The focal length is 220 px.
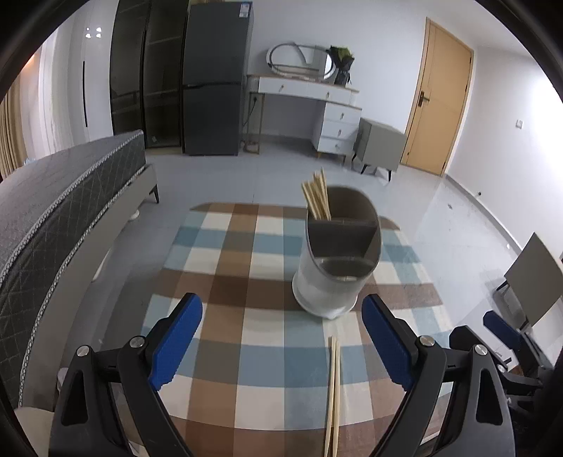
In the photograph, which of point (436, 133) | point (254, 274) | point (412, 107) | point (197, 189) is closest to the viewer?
point (254, 274)

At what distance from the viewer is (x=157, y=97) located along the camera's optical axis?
4.450 ft

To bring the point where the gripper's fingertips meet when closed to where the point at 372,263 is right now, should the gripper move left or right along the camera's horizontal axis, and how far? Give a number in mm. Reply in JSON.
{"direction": "right", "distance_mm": 126}

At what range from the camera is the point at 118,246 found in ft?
2.73

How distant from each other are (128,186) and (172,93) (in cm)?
118.4

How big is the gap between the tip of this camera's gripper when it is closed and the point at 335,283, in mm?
156

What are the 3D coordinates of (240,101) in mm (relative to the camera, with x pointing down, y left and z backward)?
(-1092, 317, -1444)

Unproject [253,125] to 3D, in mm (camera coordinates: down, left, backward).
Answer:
(-1166, 280, -1985)

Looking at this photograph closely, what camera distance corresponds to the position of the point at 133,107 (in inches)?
53.53

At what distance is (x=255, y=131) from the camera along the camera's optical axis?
2.03 metres

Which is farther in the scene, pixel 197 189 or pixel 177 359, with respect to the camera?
pixel 197 189

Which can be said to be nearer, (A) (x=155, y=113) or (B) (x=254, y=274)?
(B) (x=254, y=274)

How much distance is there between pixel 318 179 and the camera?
0.28 meters

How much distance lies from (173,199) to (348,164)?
62.69 inches

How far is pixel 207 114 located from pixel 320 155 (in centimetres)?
113.8

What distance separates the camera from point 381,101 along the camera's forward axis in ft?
6.06

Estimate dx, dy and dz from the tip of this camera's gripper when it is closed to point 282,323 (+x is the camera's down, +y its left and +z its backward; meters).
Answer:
(0.096, -0.002, -0.194)

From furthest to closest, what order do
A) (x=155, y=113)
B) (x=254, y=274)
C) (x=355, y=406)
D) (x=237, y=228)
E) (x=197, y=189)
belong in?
(x=155, y=113)
(x=197, y=189)
(x=237, y=228)
(x=254, y=274)
(x=355, y=406)

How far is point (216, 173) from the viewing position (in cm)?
147.1

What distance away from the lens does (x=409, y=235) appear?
1172 mm

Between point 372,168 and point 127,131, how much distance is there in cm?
247.2

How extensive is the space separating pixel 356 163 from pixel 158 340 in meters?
2.26

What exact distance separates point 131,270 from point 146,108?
1.58 meters

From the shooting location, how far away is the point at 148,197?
1.17 meters

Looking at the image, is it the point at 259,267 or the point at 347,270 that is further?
the point at 259,267

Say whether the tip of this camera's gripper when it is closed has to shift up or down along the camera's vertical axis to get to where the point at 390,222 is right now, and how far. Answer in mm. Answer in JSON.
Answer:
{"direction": "up", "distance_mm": 86}

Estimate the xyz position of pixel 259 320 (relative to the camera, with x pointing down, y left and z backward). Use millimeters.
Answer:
(126, 34, -323)
